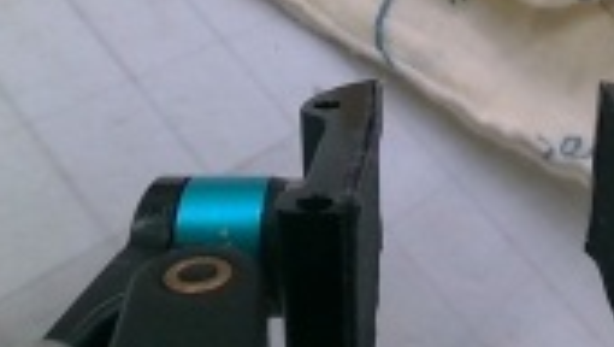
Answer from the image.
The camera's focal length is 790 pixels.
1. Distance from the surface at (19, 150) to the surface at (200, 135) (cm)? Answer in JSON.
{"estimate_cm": 2.9}
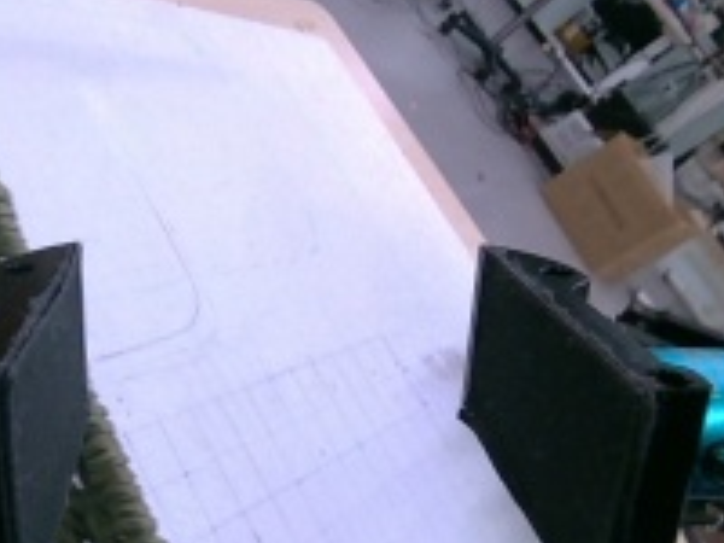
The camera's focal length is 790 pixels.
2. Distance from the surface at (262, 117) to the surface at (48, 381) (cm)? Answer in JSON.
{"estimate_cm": 46.1}
